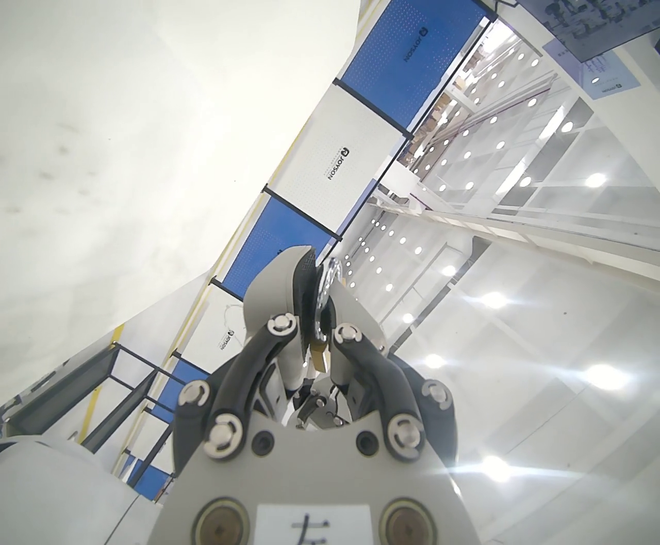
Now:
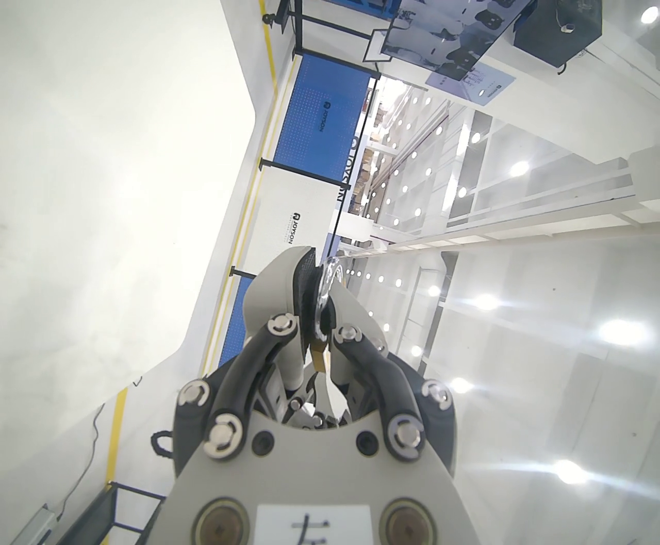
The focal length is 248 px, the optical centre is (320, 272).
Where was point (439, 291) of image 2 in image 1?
[453, 273]
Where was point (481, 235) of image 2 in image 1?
[522, 234]
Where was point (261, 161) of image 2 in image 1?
hidden
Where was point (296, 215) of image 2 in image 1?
[344, 151]
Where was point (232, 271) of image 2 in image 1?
[264, 189]
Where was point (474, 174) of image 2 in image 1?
[547, 166]
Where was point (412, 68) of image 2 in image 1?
[535, 25]
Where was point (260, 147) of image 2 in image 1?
hidden
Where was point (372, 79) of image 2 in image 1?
[485, 19]
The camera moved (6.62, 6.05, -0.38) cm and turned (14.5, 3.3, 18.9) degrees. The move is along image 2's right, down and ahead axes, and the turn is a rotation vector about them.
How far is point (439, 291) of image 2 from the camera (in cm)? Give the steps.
Same point in image 1: (453, 273)
Lens distortion: small
Corrected for the turn = (453, 273) rotated by (-14.5, -3.3, -18.9) degrees = (440, 294)
Parallax in y = 294 − 291 = 3 px, too small to triangulate
Depth by eye ≈ 849.1 cm
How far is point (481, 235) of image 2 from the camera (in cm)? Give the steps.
Same point in image 1: (522, 234)
Lens distortion: too large to triangulate
Depth by eye ≈ 604.1 cm
